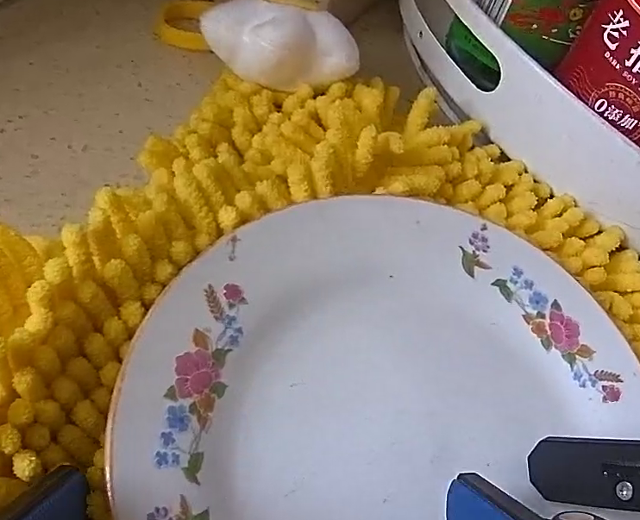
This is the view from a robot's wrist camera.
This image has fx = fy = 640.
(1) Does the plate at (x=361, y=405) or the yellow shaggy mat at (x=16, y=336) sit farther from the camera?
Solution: The plate
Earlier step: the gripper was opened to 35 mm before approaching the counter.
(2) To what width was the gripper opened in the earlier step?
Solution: The gripper was opened to 35 mm.
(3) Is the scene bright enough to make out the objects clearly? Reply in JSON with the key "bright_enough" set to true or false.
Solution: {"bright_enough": true}
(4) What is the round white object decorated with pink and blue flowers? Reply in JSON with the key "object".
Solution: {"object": "plate"}
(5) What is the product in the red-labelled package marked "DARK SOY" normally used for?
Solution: Seasoning and colouring food
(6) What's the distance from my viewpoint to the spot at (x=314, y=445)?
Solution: 15.4 cm
